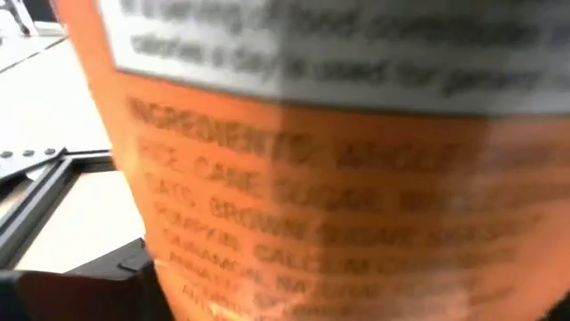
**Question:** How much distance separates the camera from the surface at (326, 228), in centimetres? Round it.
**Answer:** 5

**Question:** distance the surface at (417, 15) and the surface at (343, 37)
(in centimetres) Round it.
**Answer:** 1

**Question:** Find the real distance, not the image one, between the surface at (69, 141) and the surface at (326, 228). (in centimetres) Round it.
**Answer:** 42

